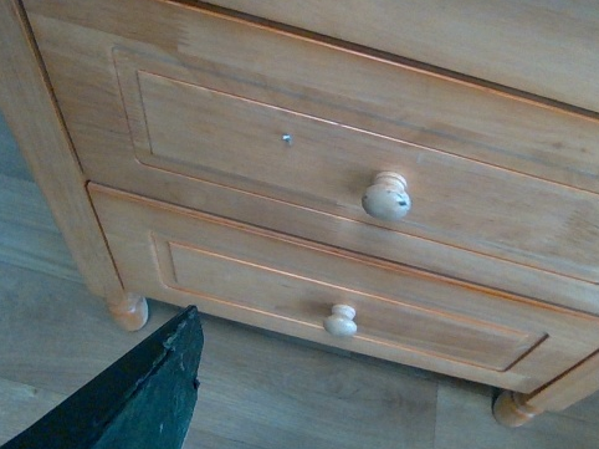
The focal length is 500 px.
With respect to the gripper tips, the lateral displacement of the drawer @ (245, 273) is 91 mm left.
The forward offset of the drawer @ (245, 273) from the gripper's fingertips along the gripper's pointing direction is 214 mm.
Distance from the fingertips to the round pale knob @ (385, 200): 147 mm.
